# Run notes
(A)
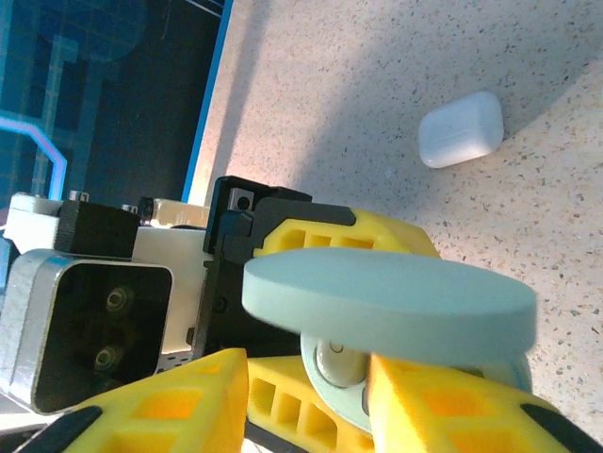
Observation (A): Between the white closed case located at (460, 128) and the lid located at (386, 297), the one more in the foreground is the lid.
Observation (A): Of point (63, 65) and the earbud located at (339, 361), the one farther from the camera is point (63, 65).
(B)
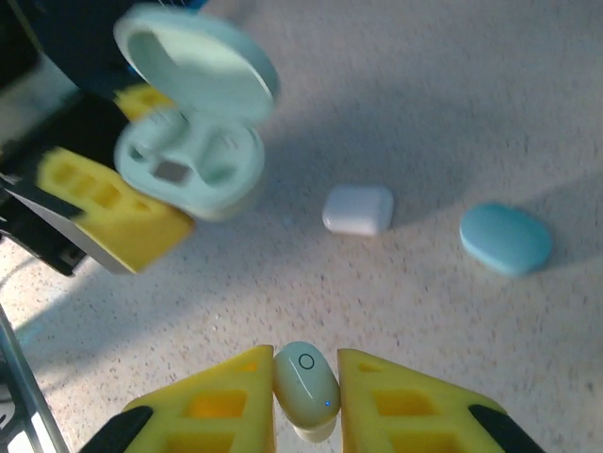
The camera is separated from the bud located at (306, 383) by 8.6 centimeters.
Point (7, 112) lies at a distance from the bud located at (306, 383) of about 17.4 centimeters.
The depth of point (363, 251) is 31.2 centimeters.
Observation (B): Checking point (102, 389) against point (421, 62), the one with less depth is point (102, 389).
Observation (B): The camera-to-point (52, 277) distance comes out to 44.7 centimeters.
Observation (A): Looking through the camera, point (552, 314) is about 21.2 centimeters away.
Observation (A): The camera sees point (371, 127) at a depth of 34.4 centimeters.
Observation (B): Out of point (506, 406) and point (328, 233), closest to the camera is point (506, 406).
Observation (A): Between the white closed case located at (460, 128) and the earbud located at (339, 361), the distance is 20.7 centimeters.
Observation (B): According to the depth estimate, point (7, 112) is 16.1 centimeters from the camera.
